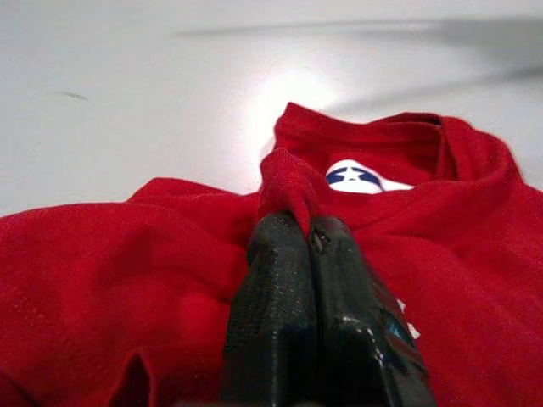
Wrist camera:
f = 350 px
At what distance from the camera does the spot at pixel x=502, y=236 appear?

14.0 centimetres

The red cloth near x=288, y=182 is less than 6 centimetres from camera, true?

No

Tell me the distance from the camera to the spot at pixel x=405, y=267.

11.6 centimetres

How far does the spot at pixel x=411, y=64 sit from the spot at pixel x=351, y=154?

9.1 centimetres

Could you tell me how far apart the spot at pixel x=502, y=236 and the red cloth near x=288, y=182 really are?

10.3 centimetres

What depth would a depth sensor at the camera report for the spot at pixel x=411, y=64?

22.3 centimetres

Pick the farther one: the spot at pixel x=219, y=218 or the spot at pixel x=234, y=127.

The spot at pixel x=234, y=127

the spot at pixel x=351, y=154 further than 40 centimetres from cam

No

